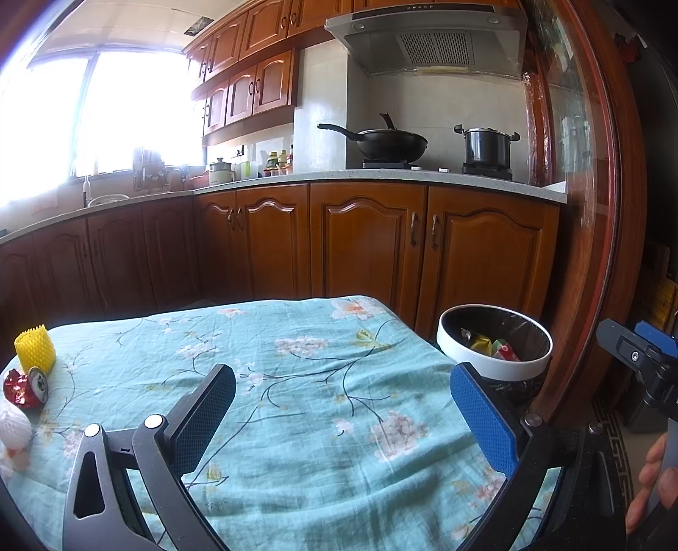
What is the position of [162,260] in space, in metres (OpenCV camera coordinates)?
(-0.967, -0.140, 1.180)

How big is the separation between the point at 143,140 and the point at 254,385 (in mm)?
1966

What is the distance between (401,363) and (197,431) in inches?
11.49

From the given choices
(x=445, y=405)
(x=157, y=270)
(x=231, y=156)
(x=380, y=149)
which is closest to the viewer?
(x=445, y=405)

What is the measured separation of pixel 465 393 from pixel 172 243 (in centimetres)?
151.4

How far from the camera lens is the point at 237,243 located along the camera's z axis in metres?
1.200

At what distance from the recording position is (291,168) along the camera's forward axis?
1378 millimetres

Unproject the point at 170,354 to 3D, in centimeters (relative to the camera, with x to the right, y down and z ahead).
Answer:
(-26.4, 10.2, 33.4)

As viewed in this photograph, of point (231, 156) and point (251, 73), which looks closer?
point (251, 73)

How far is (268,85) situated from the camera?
1149 mm

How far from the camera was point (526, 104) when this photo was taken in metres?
0.872

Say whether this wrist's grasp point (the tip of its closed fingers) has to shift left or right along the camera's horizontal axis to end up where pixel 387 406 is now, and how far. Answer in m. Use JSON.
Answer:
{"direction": "right", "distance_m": 0.046}

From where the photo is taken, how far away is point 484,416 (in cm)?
7.6

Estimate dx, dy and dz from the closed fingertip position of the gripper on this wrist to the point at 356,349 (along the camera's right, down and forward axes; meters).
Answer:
(0.016, 0.051, 0.235)

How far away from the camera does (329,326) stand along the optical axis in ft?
1.394

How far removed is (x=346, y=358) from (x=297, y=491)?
0.196 meters

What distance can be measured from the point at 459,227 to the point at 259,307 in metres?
0.618

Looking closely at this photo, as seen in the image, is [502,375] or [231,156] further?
[231,156]

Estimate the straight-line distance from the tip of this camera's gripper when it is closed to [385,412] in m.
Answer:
0.157

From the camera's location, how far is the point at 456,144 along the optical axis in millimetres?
1125

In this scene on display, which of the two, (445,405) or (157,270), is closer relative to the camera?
(445,405)

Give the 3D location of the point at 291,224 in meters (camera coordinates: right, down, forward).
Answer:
(-0.209, -0.246, 1.026)

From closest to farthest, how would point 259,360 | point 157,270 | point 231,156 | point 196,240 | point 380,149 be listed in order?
point 259,360, point 380,149, point 157,270, point 196,240, point 231,156

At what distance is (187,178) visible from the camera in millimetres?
1479

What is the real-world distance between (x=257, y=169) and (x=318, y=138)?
477 millimetres

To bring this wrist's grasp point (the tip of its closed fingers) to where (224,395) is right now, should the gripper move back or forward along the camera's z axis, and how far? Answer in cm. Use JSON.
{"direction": "back", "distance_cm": 3.5}

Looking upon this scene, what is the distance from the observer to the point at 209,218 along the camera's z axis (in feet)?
4.105
